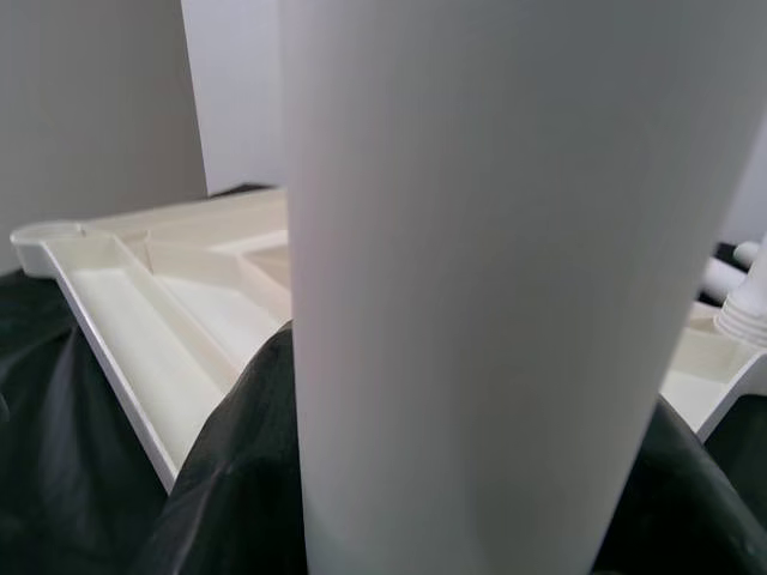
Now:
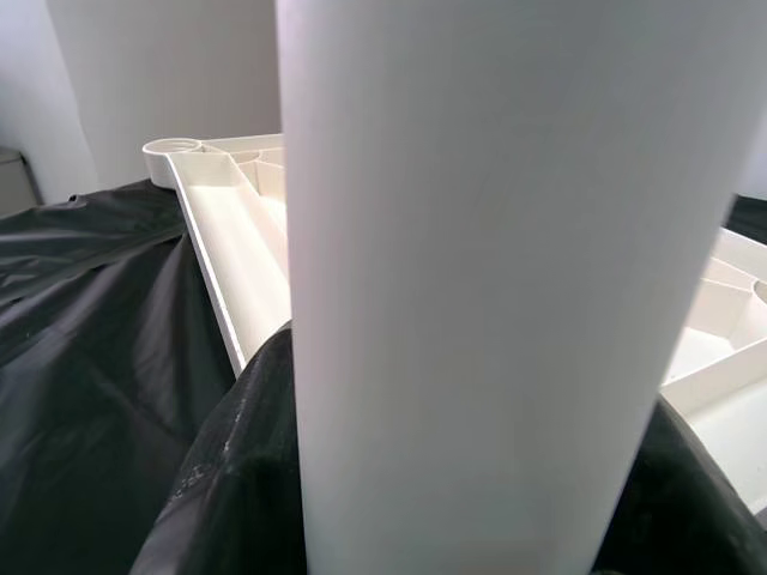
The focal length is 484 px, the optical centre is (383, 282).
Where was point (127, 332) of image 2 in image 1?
[24, 453]
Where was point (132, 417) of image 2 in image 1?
[47, 552]
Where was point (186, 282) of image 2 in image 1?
[84, 382]
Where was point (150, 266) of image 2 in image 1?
[39, 371]
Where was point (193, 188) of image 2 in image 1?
[77, 274]
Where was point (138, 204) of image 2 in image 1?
[13, 301]
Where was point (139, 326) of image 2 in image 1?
[38, 443]
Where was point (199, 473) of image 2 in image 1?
on the gripper
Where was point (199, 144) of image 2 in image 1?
[78, 227]
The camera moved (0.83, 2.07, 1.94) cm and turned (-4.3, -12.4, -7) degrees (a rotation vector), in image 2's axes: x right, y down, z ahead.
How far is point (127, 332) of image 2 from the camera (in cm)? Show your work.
Match in image 1: (24, 453)
Lens distortion: small
Without the rotation = (24, 453) rotated by (4.3, 12.4, 7) degrees = (158, 363)
Shift in x = 158 - 127 = 31 px
Pixels from centre = 158 - 383 = -225 px
Depth = (focal length · move right - pixels from centre · move ahead) / shift = (484 · 0.83 - (-225) · 1.94) / 31 = (401.72 - (-436.5)) / 31 = 838.22 / 31 = 27.0 cm
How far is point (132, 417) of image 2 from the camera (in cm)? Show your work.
Match in image 1: (47, 552)
Lens distortion: small
Without the rotation = (47, 552) rotated by (4.3, 12.4, 7) degrees = (169, 448)
Shift in x = 169 - 132 = 37 px
Pixels from centre = 169 - 383 = -214 px
Depth = (focal length · move right - pixels from centre · move ahead) / shift = (484 · 0.83 - (-214) · 1.94) / 37 = (401.72 - (-415.16)) / 37 = 816.88 / 37 = 22.1 cm
